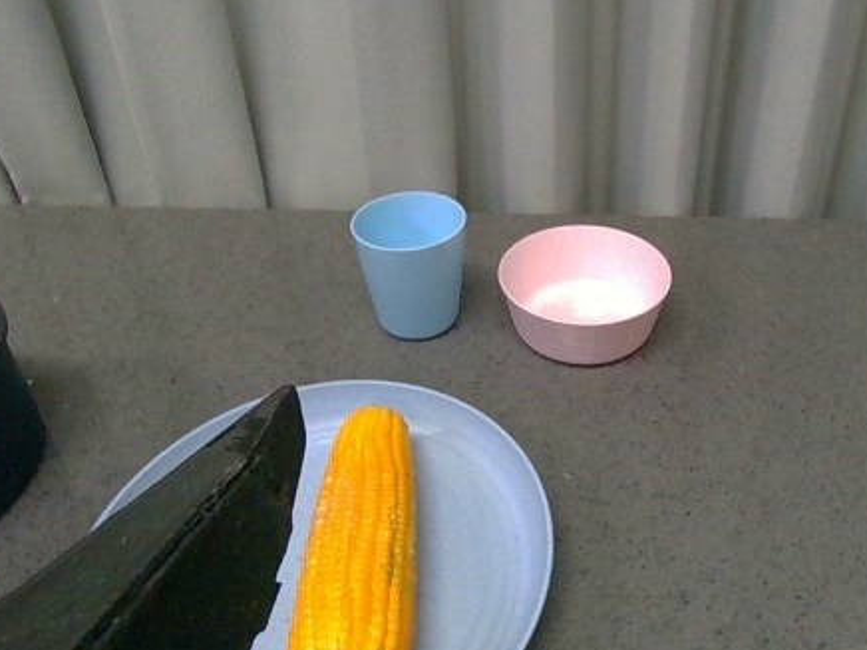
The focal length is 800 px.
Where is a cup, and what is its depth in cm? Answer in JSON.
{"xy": [408, 289], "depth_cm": 52.3}
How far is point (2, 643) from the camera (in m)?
0.06
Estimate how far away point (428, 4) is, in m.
0.63
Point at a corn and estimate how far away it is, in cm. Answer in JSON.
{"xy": [354, 605], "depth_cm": 32.5}
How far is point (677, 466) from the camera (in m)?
0.45
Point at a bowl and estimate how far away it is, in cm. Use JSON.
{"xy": [583, 287], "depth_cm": 60.1}
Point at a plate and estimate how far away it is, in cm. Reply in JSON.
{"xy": [482, 497], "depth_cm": 42.3}
